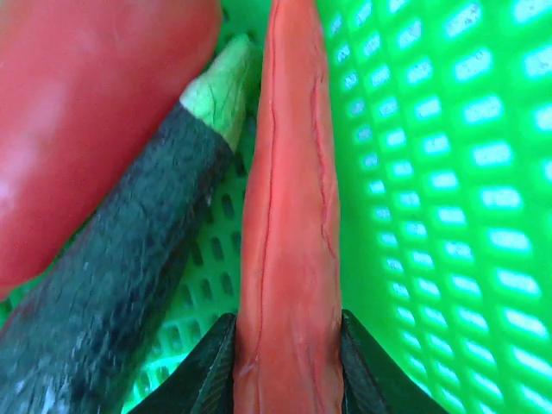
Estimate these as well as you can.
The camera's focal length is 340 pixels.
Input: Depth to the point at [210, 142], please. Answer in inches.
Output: The z-distance from the camera to the point at [210, 142] is 3.2 in.
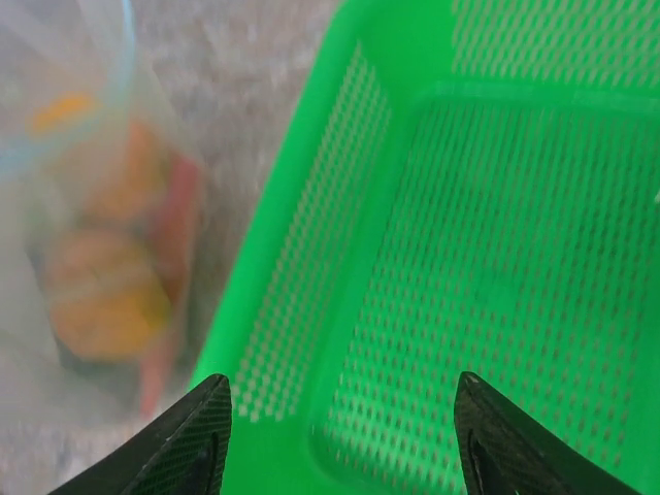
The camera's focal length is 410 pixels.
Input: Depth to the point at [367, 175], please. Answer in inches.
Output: The z-distance from the camera to the point at [367, 175] is 11.7 in.
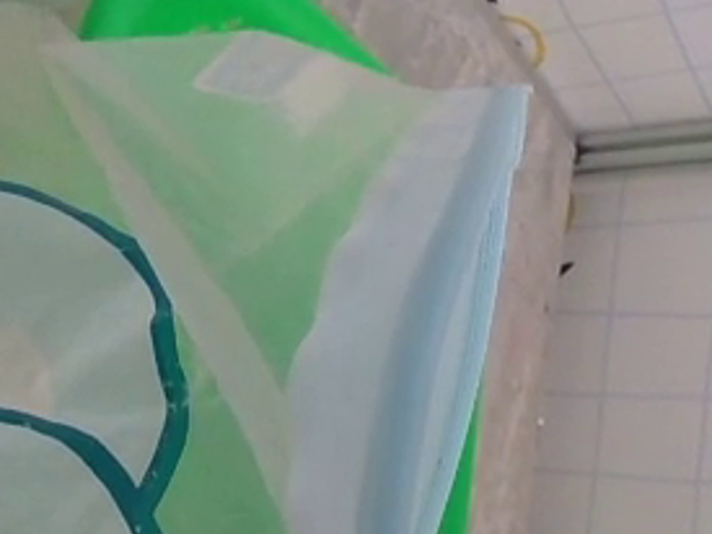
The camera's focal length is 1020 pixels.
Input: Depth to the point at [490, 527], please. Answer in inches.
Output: The z-distance from the camera to the point at [490, 527] is 28.8 in.
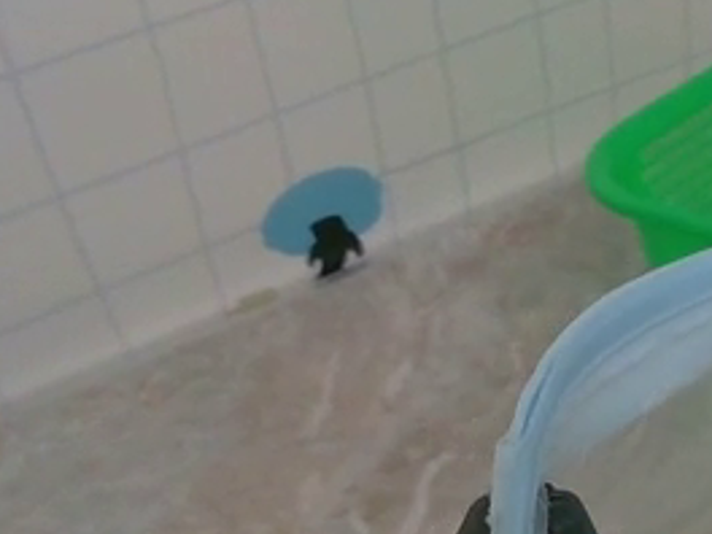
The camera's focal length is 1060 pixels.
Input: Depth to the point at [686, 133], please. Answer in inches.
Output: The z-distance from the camera to the point at [686, 133] is 24.6 in.
